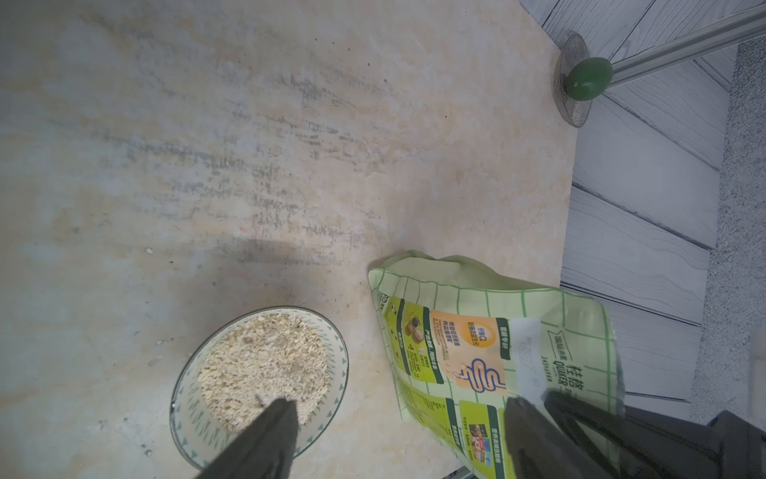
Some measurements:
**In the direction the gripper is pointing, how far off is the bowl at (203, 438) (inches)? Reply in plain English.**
The axial distance from the jaws to the bowl at (203, 438) is 1.8 in.

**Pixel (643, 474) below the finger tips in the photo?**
Yes.

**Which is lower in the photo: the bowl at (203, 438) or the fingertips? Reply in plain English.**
The bowl at (203, 438) is lower in the photo.

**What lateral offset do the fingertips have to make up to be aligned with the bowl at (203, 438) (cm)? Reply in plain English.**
The arm's lateral step to align the jaws with the bowl at (203, 438) is 12.7 cm to the left.

